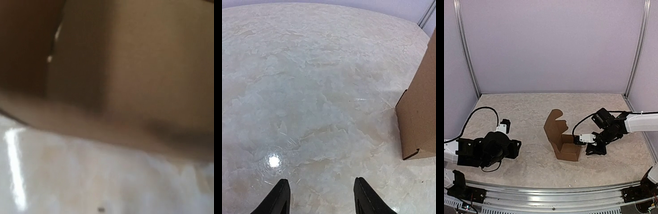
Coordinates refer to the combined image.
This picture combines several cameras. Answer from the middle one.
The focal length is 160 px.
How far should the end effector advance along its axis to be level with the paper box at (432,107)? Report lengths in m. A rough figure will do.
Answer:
0.09 meters.
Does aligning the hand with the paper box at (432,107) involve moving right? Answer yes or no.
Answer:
Yes.
